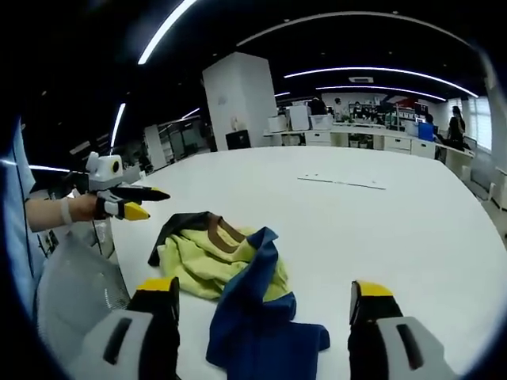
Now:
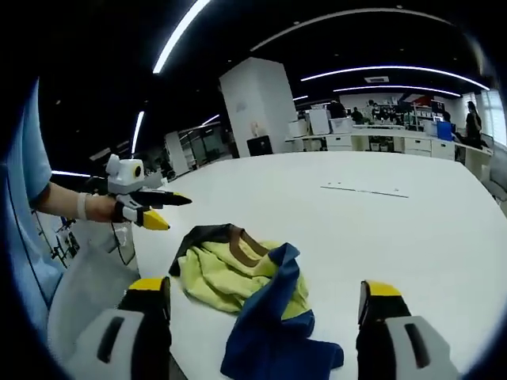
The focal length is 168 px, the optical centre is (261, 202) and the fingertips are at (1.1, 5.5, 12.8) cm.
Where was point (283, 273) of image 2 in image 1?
[262, 254]
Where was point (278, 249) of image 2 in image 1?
[256, 234]
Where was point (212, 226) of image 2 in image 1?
[191, 214]
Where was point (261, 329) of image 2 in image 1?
[243, 312]
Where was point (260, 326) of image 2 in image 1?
[241, 309]
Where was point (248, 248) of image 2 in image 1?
[226, 235]
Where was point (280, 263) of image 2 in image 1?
[259, 246]
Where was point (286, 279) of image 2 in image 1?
[265, 262]
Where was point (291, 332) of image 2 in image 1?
[273, 314]
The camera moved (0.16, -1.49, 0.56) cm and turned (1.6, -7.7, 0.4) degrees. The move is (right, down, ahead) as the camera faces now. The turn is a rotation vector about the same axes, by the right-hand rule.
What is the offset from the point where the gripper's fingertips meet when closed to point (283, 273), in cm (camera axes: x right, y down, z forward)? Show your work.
In image 1: (262, 254)
Lens distortion: too large to triangulate
Estimated depth ≈ 17.6 cm
Right of the camera ≈ 2.4 cm
Down from the camera ≈ 7.9 cm
From the fingertips = (right, down, depth) - fingertips = (2.4, 7.9, 17.6) - (1.1, 5.5, 12.8) = (1.3, 2.4, 4.8) cm
Between the fingers? no
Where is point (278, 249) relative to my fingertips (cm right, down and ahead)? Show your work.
In image 1: (256, 234)
Lens distortion: too large to triangulate
Estimated depth ≈ 22.5 cm
Right of the camera ≈ 2.3 cm
Down from the camera ≈ 6.5 cm
From the fingertips = (right, down, depth) - fingertips = (2.3, 6.5, 22.5) - (1.1, 5.5, 12.8) = (1.2, 1.0, 9.7) cm
Between the fingers? no
